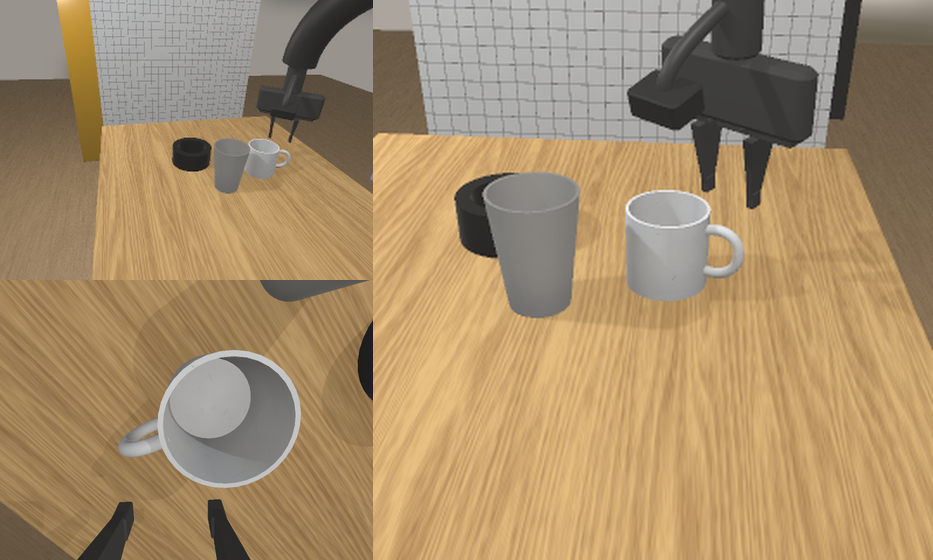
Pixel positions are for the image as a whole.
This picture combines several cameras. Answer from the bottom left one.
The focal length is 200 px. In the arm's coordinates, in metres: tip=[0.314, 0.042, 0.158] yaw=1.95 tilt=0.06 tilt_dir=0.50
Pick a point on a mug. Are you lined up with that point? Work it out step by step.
Mug: at (222, 419)
Spot straight below the gripper: (174, 451)
Offset right in the image: about 0.046 m
Offset up in the image: about 0.032 m
Image right, in the arm's axes = (cos(yaw), sin(yaw)) = (cos(1.95), sin(1.95)) = (-0.370, 0.929)
Image up, in the arm's axes = (-sin(yaw), cos(yaw)) = (-0.929, -0.370)
Move = offset right * image right + offset up * image up = 0.046 * (-0.370, 0.929) + 0.032 * (-0.929, -0.370) = (-0.047, 0.031) m
Target = tip + move = (0.314, 0.042) + (-0.047, 0.031) = (0.267, 0.073) m
Distance to move = sqrt((-0.047)^2 + 0.031^2) = 0.056 m
Lined up (within 0.02 m)? 0.056 >= 0.02, so no
